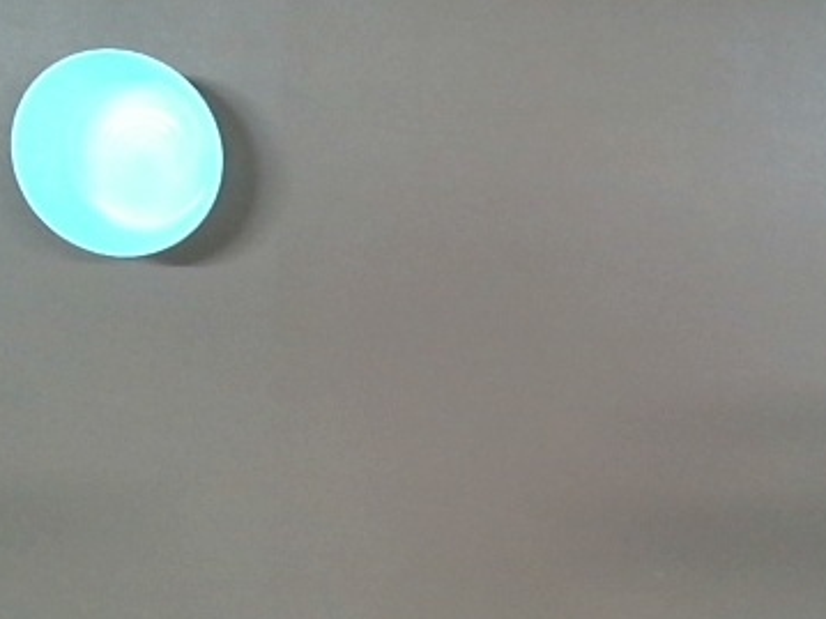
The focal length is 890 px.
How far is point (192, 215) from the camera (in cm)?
55.9
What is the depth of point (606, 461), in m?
0.63
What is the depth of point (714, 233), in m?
0.61
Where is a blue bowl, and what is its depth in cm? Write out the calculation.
Pixel: (120, 150)
Endpoints: (45, 224), (188, 81)
Span in pixels = √((188 − 45)² + (224 − 81)²) = 202 px
True span ≈ 12.4 cm
Distance from the camera = focal length × true span ÷ span in pixels = 890 × 12.4 ÷ 202 = 54.6 cm
